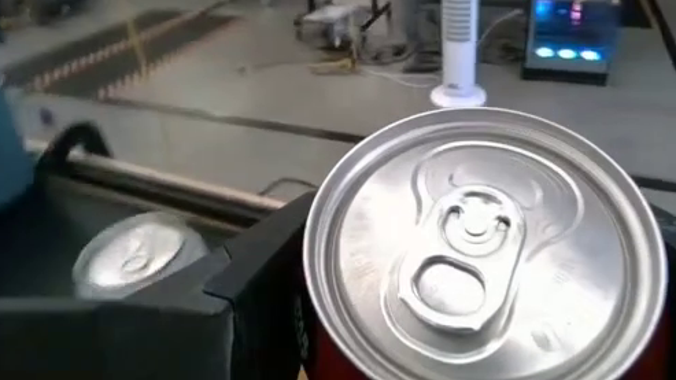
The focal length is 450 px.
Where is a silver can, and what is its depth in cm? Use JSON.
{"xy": [486, 262], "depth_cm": 7.4}
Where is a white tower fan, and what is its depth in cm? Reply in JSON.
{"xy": [458, 92], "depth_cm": 234.3}
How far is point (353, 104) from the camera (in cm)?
240.4
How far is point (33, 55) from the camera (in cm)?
317.8
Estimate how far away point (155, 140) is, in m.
2.164
